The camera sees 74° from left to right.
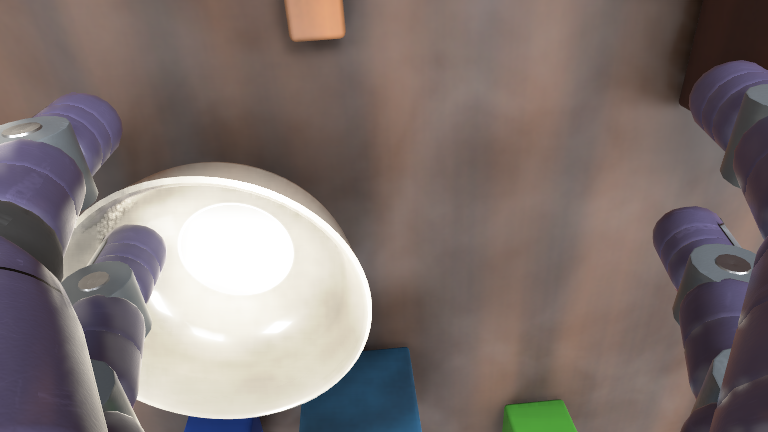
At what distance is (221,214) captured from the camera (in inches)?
7.69

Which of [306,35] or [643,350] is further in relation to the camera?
[643,350]

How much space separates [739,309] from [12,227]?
14.6 centimetres

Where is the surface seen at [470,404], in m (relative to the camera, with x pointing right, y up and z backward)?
(0.046, -0.100, -0.271)

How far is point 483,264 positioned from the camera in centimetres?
22.5

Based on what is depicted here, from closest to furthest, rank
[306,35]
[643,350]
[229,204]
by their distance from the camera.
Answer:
[306,35] < [229,204] < [643,350]

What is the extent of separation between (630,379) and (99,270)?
0.836 ft

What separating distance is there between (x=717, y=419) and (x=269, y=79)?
0.526 feet

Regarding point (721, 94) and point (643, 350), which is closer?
point (721, 94)

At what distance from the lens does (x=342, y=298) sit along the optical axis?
199mm

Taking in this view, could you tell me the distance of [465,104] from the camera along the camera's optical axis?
187mm

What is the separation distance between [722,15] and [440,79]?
92 millimetres

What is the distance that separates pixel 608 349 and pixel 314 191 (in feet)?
0.556

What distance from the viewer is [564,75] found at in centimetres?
18.4

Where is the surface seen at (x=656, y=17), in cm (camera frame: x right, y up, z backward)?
(9.4, 6.8, -17.6)

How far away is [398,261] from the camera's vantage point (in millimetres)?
221

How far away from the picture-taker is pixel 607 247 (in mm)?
225

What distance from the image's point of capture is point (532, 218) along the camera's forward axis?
0.704 feet

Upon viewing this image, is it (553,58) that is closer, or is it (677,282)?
(677,282)

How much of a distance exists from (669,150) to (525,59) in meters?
0.073

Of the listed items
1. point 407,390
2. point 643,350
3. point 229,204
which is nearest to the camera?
point 229,204

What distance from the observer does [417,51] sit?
0.176 metres

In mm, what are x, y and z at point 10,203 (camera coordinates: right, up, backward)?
(-64, 2, -88)
